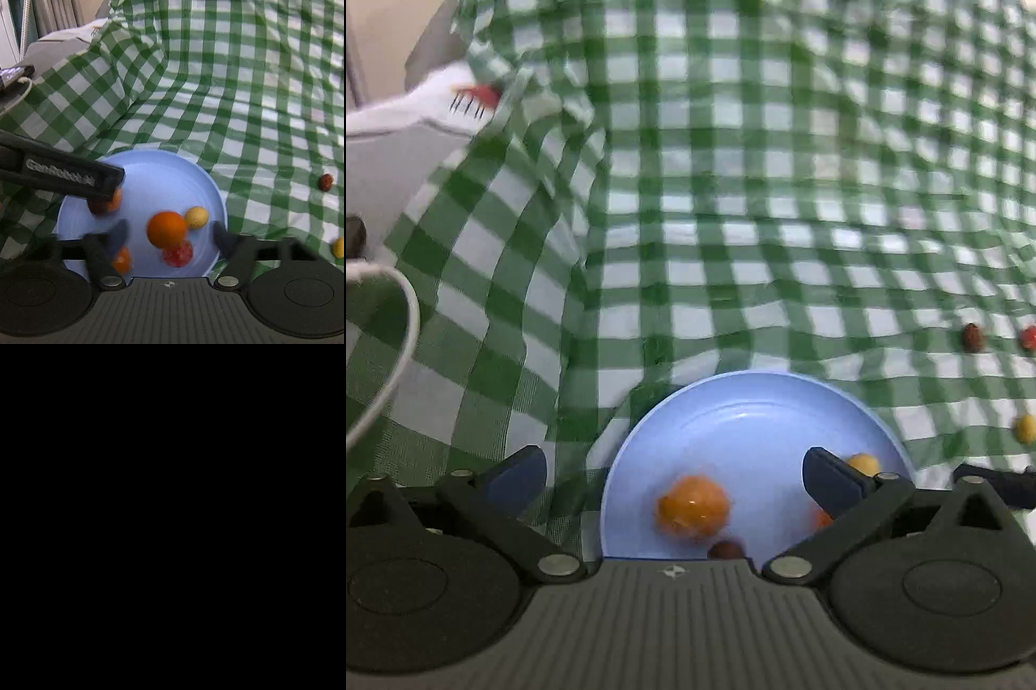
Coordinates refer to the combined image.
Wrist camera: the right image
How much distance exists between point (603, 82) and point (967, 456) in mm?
520

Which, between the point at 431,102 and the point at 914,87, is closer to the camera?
the point at 431,102

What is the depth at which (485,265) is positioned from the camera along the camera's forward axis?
223mm

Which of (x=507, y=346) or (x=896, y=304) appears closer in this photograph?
(x=507, y=346)

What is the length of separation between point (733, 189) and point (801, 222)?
89 millimetres

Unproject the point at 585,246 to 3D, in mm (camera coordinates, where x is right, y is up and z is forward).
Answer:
(-100, 94, 358)

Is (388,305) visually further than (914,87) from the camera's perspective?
No

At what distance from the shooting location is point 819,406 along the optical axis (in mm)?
263

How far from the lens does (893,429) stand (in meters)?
0.271

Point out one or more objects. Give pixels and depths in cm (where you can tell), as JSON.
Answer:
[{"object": "wrapped orange fruit", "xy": [692, 507], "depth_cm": 19.8}, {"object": "dark date", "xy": [726, 550], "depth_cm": 20.3}, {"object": "light-blue plate", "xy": [742, 420], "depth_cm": 25.9}, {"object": "white cable", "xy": [413, 323]}]

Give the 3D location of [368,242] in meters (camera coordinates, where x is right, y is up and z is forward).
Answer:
(-0.164, 0.054, 0.147)

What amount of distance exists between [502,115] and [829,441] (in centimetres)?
31.4

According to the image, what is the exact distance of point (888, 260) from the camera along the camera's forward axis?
0.395 m

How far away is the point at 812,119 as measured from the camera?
1.347 feet

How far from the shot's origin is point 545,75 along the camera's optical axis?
356mm

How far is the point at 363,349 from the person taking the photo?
13.1 cm

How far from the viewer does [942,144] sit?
432mm

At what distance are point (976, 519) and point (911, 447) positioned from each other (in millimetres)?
218
